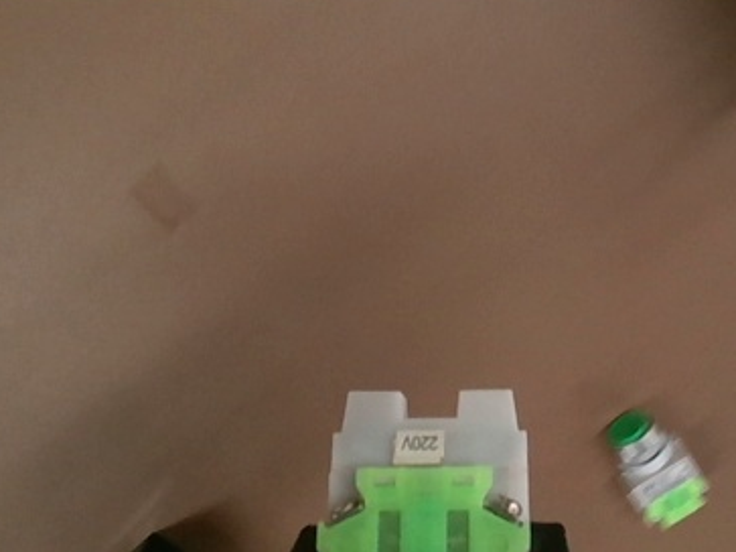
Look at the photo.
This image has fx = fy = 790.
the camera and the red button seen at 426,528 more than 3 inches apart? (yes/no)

yes

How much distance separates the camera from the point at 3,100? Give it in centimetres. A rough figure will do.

40 centimetres

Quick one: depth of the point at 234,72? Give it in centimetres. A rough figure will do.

39 centimetres

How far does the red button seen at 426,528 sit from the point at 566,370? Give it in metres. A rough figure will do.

0.31 metres

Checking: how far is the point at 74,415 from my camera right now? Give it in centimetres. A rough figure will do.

45 centimetres

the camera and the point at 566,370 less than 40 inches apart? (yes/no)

yes

